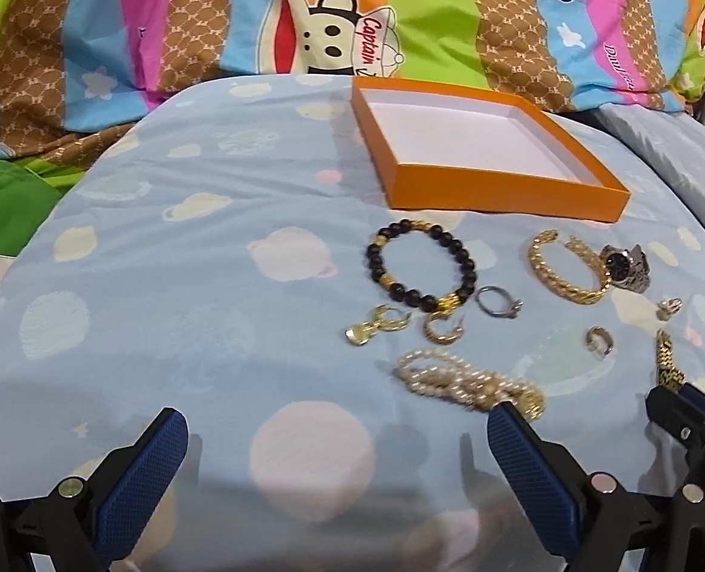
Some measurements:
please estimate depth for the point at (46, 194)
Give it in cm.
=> It's about 35.7cm away.
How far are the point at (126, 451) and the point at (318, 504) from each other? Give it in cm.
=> They're about 7.0cm apart.
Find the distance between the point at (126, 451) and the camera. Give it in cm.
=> 7.8cm from the camera.
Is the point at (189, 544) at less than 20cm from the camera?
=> yep
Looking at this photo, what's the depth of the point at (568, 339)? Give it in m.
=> 0.171m or so.
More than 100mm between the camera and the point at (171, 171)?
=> yep
